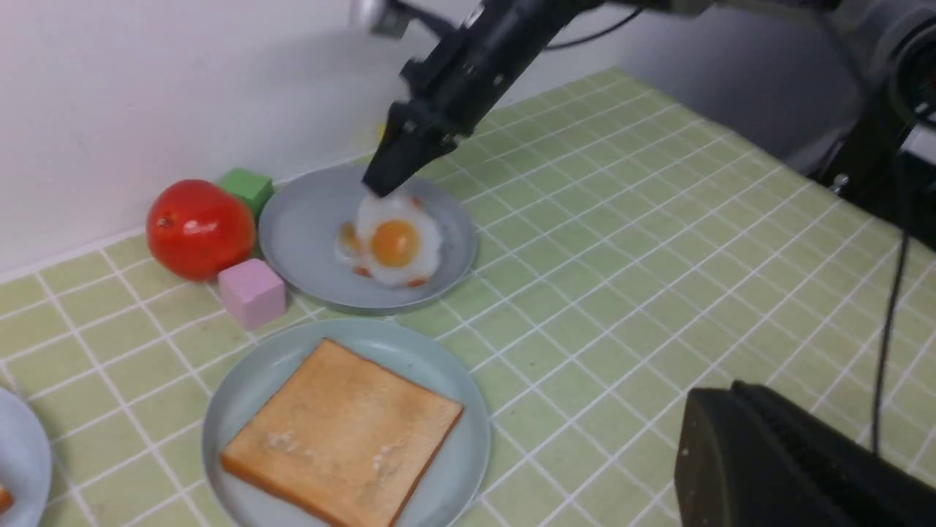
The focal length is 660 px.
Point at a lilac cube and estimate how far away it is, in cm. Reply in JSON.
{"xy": [251, 284], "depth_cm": 49.8}
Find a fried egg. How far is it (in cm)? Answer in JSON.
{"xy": [391, 251], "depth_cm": 54.5}
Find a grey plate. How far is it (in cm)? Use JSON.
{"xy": [395, 346], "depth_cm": 51.1}
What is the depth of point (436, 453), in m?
0.45
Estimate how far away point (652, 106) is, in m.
0.88
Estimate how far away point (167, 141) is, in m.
0.54
